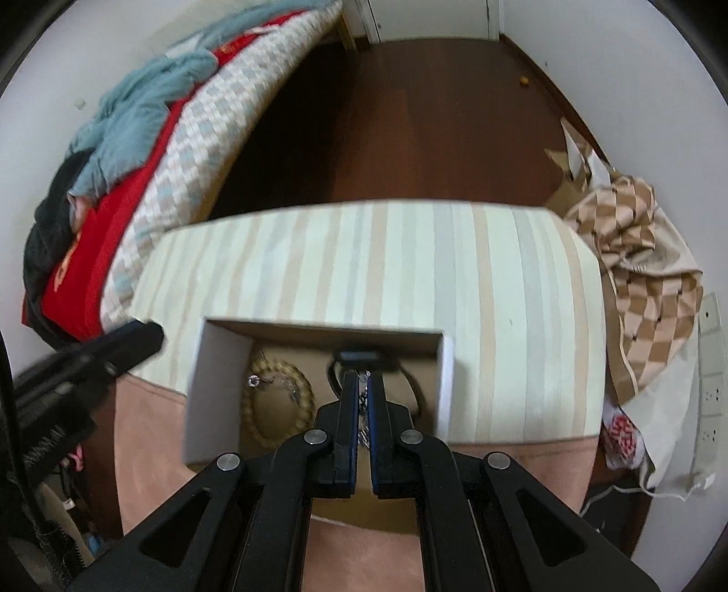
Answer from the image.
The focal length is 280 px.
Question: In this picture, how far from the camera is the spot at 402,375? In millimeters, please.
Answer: ~212 mm

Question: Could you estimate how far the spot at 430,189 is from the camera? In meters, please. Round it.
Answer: ~0.80 m

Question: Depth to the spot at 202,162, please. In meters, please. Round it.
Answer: ~0.42 m

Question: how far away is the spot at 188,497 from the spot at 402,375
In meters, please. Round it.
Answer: ~0.18 m

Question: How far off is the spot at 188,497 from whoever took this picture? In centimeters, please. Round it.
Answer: ~5 cm

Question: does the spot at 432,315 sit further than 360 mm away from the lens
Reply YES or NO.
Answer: NO

